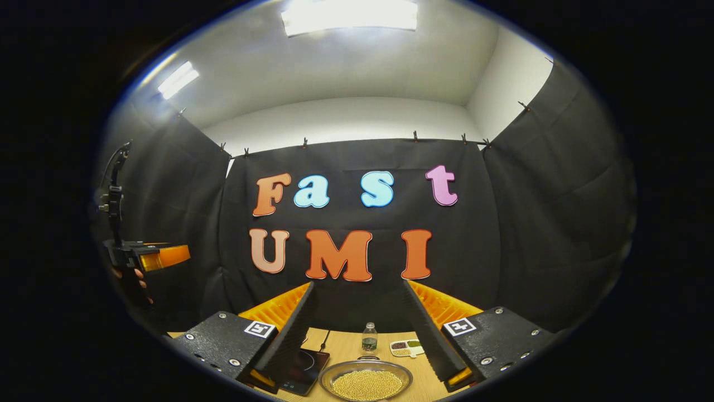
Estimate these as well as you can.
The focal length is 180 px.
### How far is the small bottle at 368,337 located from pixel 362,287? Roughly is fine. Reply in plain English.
The distance is about 35 centimeters.

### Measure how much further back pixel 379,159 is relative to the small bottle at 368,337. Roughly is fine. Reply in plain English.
I'd say 51 centimeters.

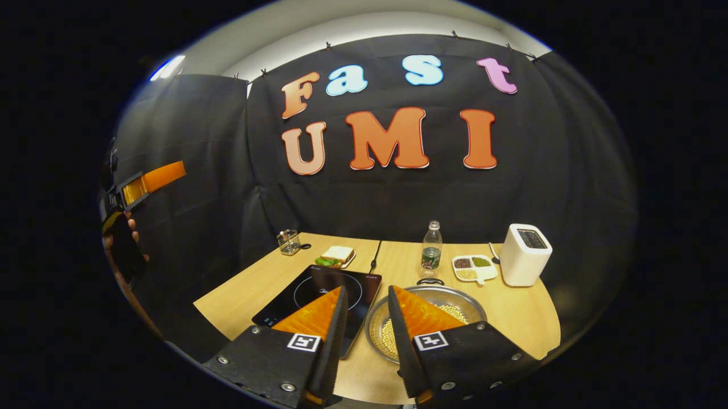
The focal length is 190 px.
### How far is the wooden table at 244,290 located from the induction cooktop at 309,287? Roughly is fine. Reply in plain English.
The distance is about 26 centimeters.

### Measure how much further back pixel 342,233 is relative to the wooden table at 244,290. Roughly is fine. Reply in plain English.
I'd say 50 centimeters.

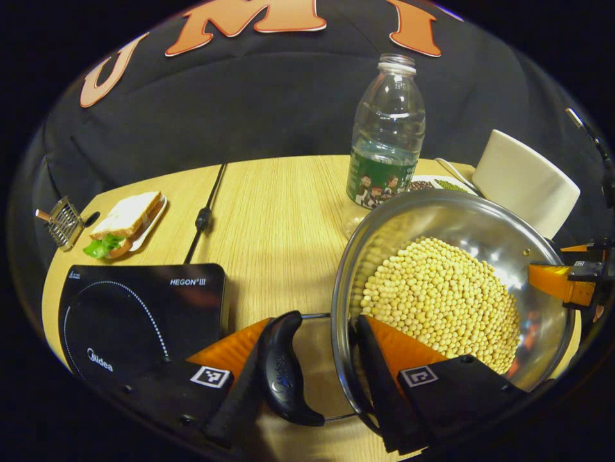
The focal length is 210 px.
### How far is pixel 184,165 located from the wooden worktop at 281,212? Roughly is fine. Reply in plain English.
The distance is about 33 centimeters.

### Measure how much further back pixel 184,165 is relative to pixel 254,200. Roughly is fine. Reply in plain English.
I'd say 11 centimeters.

